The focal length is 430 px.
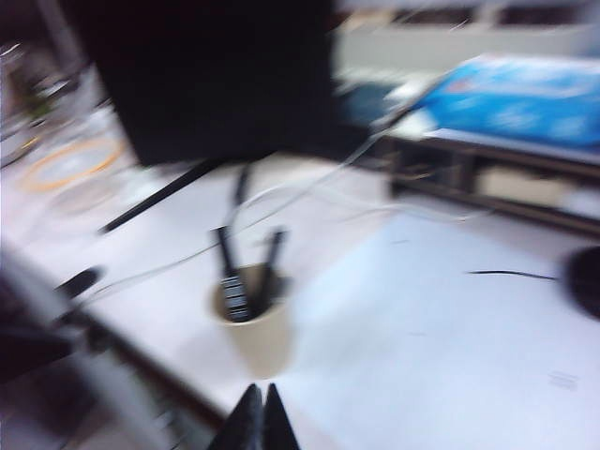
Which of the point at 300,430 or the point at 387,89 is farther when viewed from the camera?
the point at 387,89

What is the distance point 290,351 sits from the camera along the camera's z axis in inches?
16.61

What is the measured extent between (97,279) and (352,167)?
0.421 m

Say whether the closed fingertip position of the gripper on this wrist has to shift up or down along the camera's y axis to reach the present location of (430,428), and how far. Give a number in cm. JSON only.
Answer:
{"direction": "down", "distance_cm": 13.2}

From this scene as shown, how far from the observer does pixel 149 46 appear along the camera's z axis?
60.5cm

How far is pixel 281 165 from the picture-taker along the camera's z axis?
0.761 meters

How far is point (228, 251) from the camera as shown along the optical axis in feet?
1.268

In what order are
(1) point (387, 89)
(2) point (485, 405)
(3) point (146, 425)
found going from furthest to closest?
1. (3) point (146, 425)
2. (1) point (387, 89)
3. (2) point (485, 405)

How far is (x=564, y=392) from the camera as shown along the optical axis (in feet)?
1.181

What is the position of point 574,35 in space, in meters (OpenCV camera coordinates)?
(0.324, -0.227, 0.513)

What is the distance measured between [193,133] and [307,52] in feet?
0.746

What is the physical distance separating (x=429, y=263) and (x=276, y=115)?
13.26 inches

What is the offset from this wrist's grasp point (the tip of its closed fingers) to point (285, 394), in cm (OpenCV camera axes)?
(-1.0, 12.3, 30.6)

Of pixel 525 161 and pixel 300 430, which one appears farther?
pixel 525 161

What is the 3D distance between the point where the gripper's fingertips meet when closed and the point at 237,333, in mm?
287

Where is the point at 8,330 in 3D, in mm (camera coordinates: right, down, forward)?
(-253, 91, 365)

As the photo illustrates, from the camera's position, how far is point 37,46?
3.878 ft

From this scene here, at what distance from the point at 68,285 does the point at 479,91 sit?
0.579 metres

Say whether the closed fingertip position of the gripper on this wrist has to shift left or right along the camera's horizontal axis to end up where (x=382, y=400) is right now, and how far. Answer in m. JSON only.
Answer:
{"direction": "right", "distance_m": 0.078}

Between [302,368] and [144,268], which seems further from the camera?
[144,268]

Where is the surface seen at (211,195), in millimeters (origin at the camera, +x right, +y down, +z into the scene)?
(-158, -47, 718)

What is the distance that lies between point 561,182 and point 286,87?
0.388 m

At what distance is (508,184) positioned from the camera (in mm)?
497

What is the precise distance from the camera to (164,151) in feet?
2.359

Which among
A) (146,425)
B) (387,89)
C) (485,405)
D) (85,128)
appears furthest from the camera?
(85,128)

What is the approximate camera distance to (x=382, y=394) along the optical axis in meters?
0.386

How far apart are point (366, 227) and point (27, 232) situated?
22.39 inches
